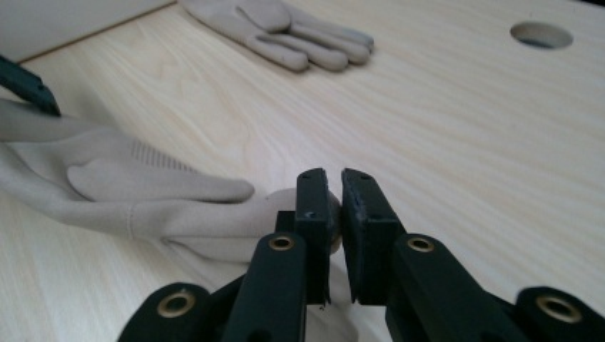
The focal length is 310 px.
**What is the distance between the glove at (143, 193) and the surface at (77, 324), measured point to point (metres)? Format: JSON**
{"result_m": 0.072}

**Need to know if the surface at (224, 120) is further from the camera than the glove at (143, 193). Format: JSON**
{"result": true}

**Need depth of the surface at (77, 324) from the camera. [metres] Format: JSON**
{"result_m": 0.153}

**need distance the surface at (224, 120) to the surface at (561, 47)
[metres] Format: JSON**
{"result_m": 0.303}

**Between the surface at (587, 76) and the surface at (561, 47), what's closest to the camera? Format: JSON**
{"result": "surface at (587, 76)"}

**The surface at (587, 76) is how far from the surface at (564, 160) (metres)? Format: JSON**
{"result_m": 0.098}

